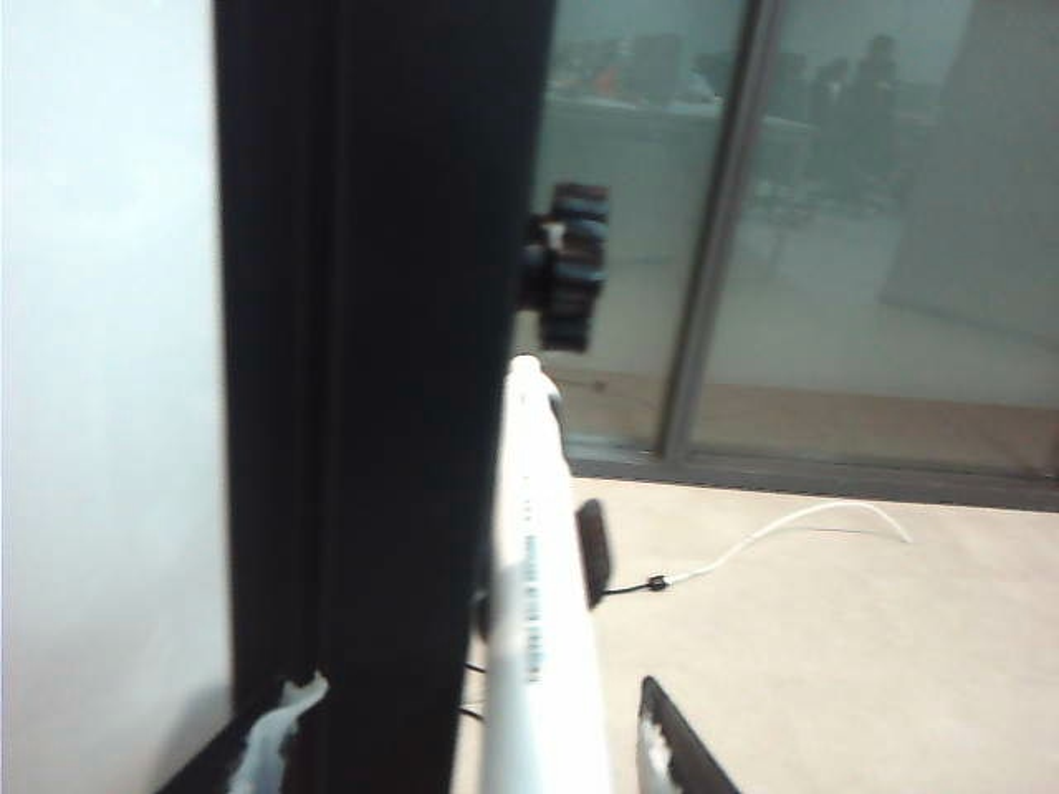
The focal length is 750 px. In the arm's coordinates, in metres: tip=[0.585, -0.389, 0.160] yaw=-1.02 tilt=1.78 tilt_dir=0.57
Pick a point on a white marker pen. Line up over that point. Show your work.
White marker pen: at (540, 629)
Going straight down, the gripper lands at: (468, 687)
Error right in the picture ≈ 0.008 m
Error up in the picture ≈ 0.003 m
Picture right, in the arm's axes = (cos(yaw), sin(yaw)) = (cos(-1.02), sin(-1.02)) = (0.523, -0.852)
Picture up, in the arm's axes = (-sin(yaw), cos(yaw)) = (0.852, 0.523)
Move = error right · picture right + error up · picture up = 0.008 · (0.523, -0.852) + 0.003 · (0.852, 0.523) = (0.007, -0.005) m
Goal = tip + move = (0.585, -0.389) + (0.007, -0.005) = (0.592, -0.394) m
Length of the move = √(0.007² + (-0.005)²) = 0.009 m
Lined up to begin with (within 0.02 m)? 0.009 < 0.02, so yes
